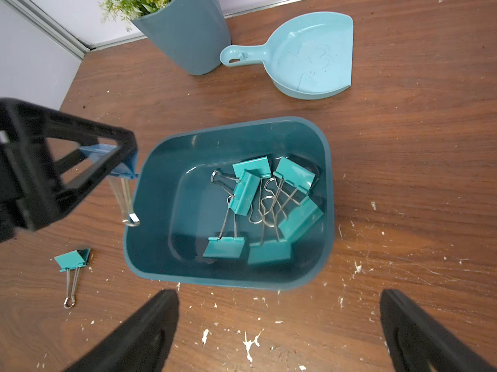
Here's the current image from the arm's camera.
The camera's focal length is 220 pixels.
Input: Dragging the blue clip at [128, 170] to the left in the image: away from the centre or toward the centre?
Output: away from the centre
Input: Turned a quarter turn counterclockwise, would the blue clip at [128, 170] sit above the teal clip at [293, 227] in the picture?
Output: no
